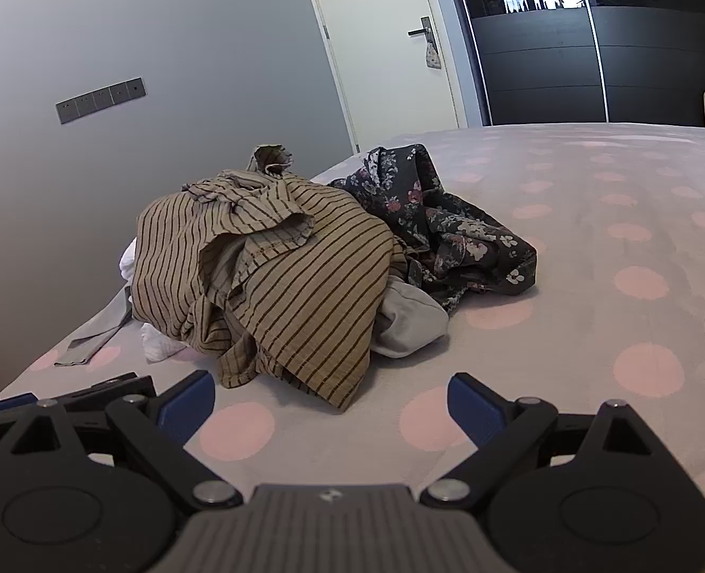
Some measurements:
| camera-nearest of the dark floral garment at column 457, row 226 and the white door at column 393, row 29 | the dark floral garment |
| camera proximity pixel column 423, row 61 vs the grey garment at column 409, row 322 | the grey garment at column 409, row 322 |
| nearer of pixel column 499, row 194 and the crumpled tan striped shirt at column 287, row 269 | the crumpled tan striped shirt at column 287, row 269 |
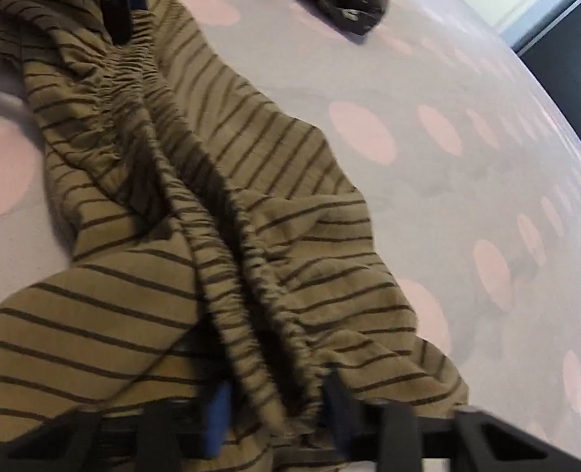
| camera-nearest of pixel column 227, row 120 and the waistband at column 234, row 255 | the waistband at column 234, row 255 |
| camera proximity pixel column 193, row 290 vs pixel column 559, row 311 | pixel column 193, row 290 |
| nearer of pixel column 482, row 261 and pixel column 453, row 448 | pixel column 453, row 448 |
